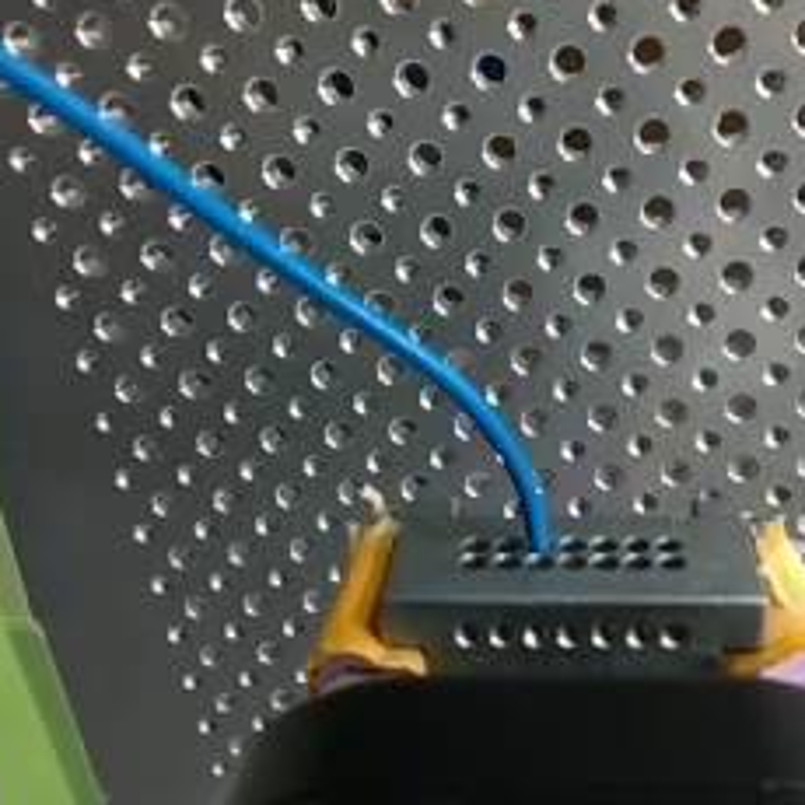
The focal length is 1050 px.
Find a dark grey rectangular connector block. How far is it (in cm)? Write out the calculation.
Pixel: (642, 600)
Edge pixels: (386, 594), (760, 590)
Apparent size = √((760 − 386)² + (594 − 590)²) = 374 px
Physical size ≈ 4.0 cm
Depth = focal length × physical size / apparent size = 1050 × 4.0 / 374 = 11.2 cm
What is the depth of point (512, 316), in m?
0.30
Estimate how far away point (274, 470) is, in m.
0.33
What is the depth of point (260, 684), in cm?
36.5
